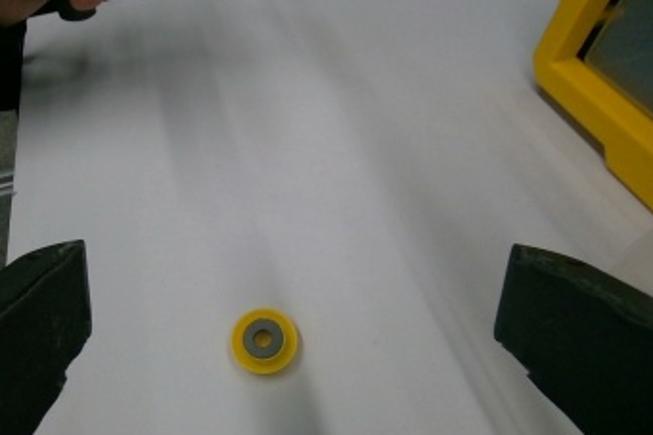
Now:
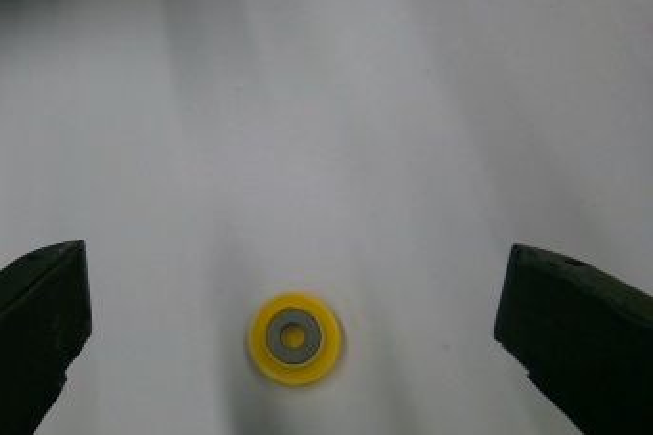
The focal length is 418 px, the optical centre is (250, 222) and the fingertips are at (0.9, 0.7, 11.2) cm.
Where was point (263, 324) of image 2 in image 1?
[240, 330]
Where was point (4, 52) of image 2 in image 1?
[38, 138]
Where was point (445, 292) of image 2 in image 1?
[374, 304]
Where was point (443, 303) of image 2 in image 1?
[373, 312]
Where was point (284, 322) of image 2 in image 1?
[256, 329]
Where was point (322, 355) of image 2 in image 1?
[285, 351]
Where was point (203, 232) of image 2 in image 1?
[193, 267]
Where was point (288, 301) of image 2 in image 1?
[260, 314]
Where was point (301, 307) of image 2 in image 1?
[269, 318]
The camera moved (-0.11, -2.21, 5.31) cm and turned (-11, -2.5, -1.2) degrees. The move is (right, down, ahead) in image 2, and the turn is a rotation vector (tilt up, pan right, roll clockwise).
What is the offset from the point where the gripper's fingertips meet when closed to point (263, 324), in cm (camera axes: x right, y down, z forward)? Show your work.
Match in image 1: (240, 330)
Lens distortion: small
With the camera's turn undone = (240, 330) rotated by (11, 2.5, 1.2) degrees = (257, 247)
Disparity in y = 247 - 324 = -77 px
Pixels from centre = 247 - 222 = 25 px
Depth = (focal length · move down - pixels from centre · move ahead) / disparity = (418 · (-2.21) - 25 · 5.31) / (-77) = (-923.78 - 132.75) / (-77) = -1056.53 / (-77) = 13.7 cm
Right of the camera = (x - centre x) · depth / focal length = (263 - 250) · 13.7 / 418 = 0.4 cm
Down from the camera = (y - centre y) · depth / focal length = (324 - 222) · 13.7 / 418 = 3.3 cm
Offset = (right, down, depth) - fingertips = (0.4, 3.3, 13.7) - (0.9, 0.7, 11.2) = (-0.5, 2.6, 2.5) cm
Between the fingers? no
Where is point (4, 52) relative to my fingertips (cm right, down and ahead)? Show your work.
Match in image 1: (38, 138)
Lens distortion: small
With the camera's turn undone = (38, 138) rotated by (11, 2.5, 1.2) degrees = (51, 48)
Disparity in x = 51 - 4 = 47 px
Pixels from centre = 51 - 250 = -199 px
Depth = (focal length · move right - pixels from centre · move ahead) / disparity = (418 · (-0.11) - (-199) · 5.31) / 47 = (-45.98 - (-1056.69)) / 47 = 1010.71 / 47 = 21.5 cm
Right of the camera ≈ -12.8 cm
Down from the camera ≈ -8.8 cm
Offset = (right, down, depth) - fingertips = (-12.8, -8.8, 21.5) - (0.9, 0.7, 11.2) = (-13.7, -9.5, 10.3) cm
Between the fingers? no
